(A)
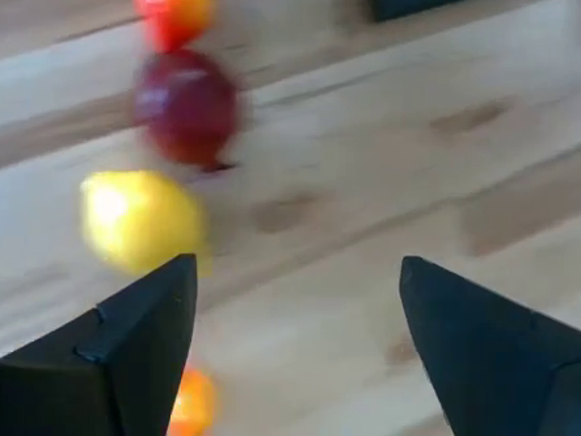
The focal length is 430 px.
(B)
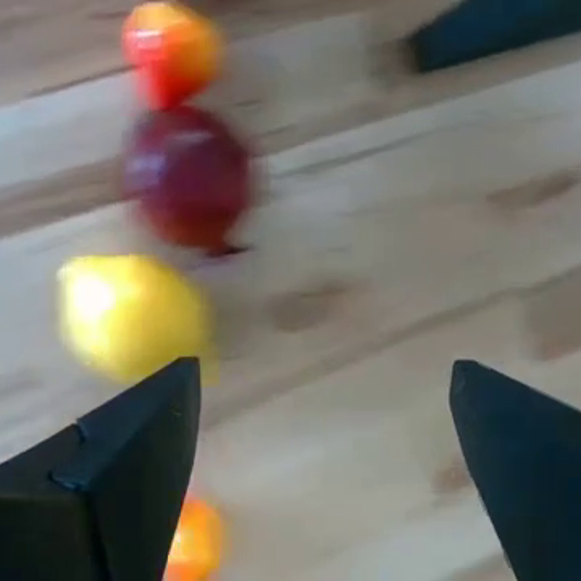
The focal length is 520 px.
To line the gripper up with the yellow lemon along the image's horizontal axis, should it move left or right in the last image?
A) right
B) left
B
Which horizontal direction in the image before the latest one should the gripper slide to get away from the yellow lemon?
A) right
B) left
A
